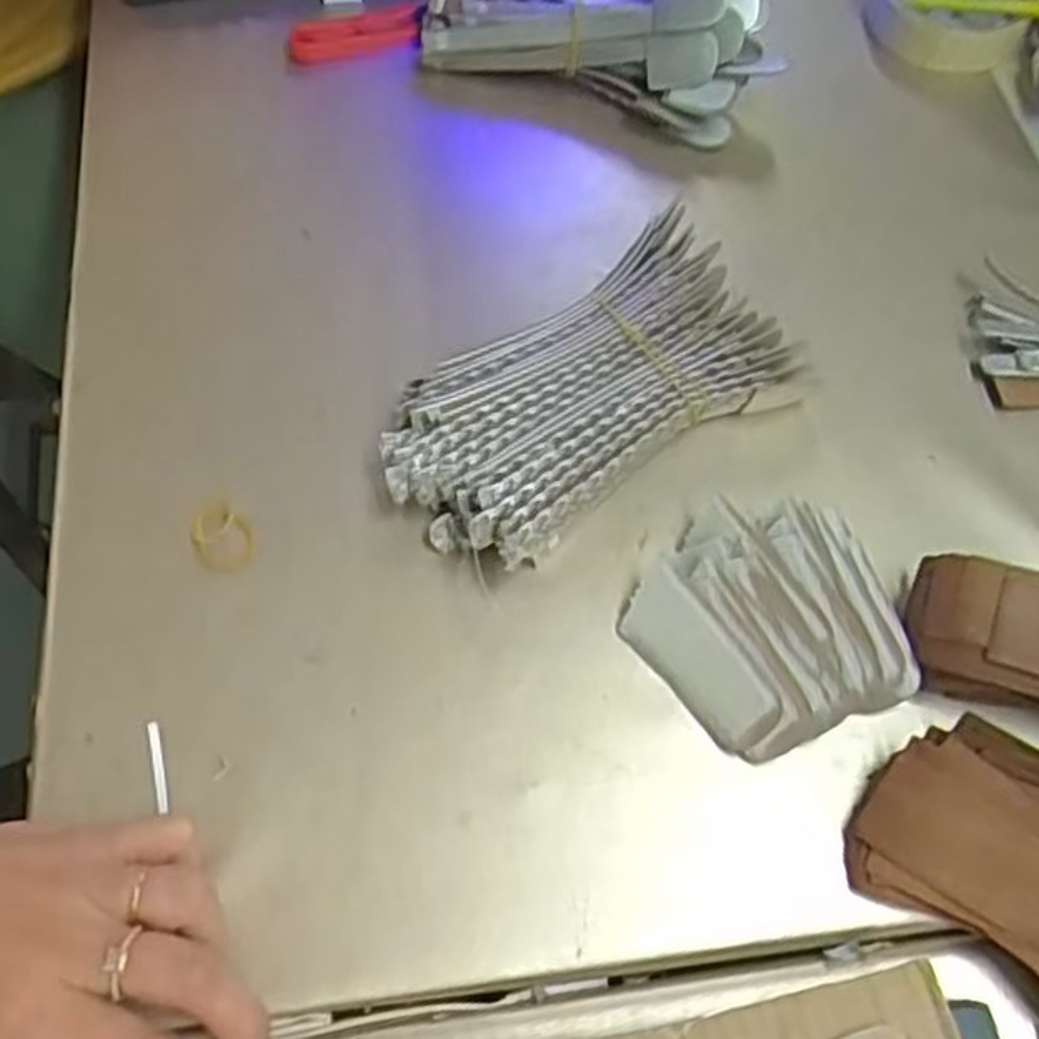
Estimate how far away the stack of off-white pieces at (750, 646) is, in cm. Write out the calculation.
Edge pixels: (709, 501), (893, 706)
Physical size ≈ 10.4 cm
Size in pixels = √((893 - 709)² + (706 - 501)²) = 275 px
Focal length ≈ 1060 px
Distance = focal length × physical size / size in pixels = 1060 × 10.4 / 275 = 40.1 cm
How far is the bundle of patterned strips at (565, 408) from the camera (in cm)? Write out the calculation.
Edge pixels: (394, 503), (726, 268)
Physical size ≈ 16.9 cm
Size in pixels = √((726 - 394)² + (503 - 268)²) = 407 px
Distance = focal length × physical size / size in pixels = 1060 × 16.9 / 407 = 44.0 cm
